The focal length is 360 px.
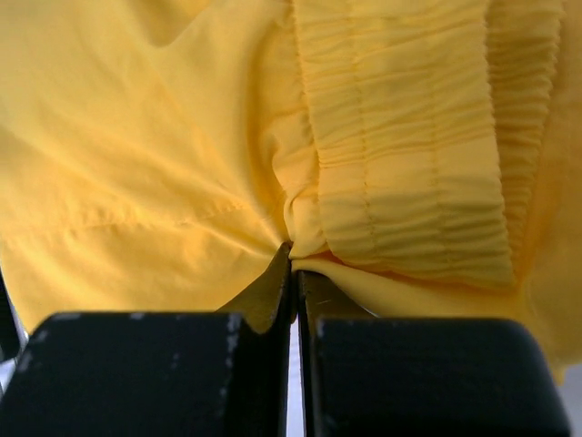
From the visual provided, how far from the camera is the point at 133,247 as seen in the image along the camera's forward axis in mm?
192

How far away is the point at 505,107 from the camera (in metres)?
0.134

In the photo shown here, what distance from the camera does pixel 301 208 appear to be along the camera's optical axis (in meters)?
0.154

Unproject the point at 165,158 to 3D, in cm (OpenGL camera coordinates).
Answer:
(-6.9, 3.3, -18.8)

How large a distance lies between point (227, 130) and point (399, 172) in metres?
0.081

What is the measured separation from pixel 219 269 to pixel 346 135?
0.298 ft

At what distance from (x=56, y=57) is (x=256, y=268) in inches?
6.19

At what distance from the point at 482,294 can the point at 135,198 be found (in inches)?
6.90

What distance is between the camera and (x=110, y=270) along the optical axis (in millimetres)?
195

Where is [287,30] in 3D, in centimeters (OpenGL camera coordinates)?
(-0.3, 7.9, -14.6)

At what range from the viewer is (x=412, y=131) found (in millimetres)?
135

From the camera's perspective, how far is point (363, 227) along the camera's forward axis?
0.141m

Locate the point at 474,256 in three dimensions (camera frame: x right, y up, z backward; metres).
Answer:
(0.070, -0.014, -0.137)

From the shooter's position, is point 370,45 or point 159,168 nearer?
point 370,45

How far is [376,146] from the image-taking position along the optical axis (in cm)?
14.0

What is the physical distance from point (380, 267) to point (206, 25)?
5.27 inches

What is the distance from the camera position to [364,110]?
0.139 m

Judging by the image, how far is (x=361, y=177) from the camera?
0.463 feet

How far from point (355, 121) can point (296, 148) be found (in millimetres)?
29

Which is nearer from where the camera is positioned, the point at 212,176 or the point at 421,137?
the point at 421,137

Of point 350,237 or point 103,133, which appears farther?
point 103,133
